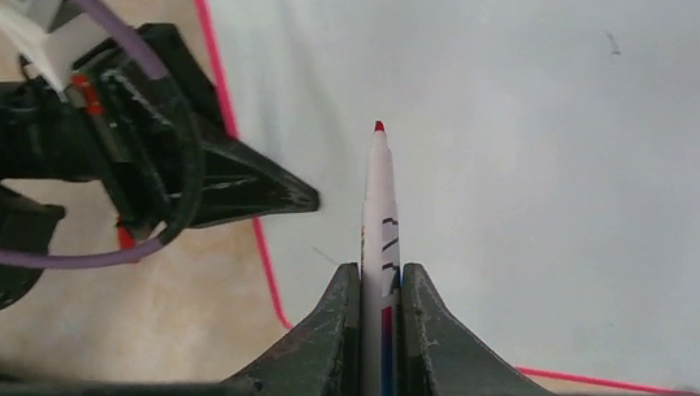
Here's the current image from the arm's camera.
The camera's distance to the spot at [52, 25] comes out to 0.254m.
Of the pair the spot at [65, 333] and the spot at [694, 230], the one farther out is the spot at [65, 333].
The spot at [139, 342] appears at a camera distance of 0.458m.
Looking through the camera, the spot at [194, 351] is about 0.445m away.
